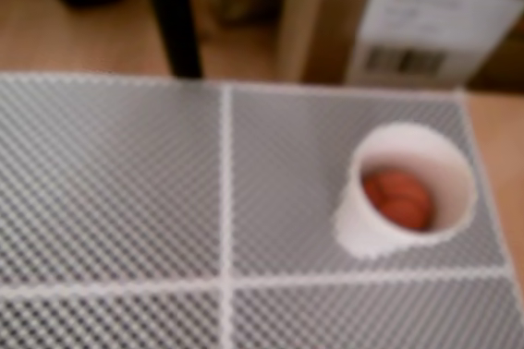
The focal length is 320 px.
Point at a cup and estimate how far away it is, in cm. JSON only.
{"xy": [370, 228], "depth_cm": 22.5}
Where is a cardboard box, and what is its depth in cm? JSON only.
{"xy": [435, 28], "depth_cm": 43.1}
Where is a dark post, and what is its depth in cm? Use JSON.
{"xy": [176, 28], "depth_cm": 27.9}
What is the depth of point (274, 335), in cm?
26.2
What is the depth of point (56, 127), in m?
0.277
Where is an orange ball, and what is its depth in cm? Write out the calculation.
Location: (398, 199)
Edge pixels: (364, 176), (433, 215)
Size in pixels = sqrt((433 - 364)**2 + (215 - 176)**2) = 79 px
Real size ~ 6.3 cm
Depth = focal length * real size / size in pixels = 320 * 6.3 / 79 = 25.5 cm
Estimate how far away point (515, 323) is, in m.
0.303
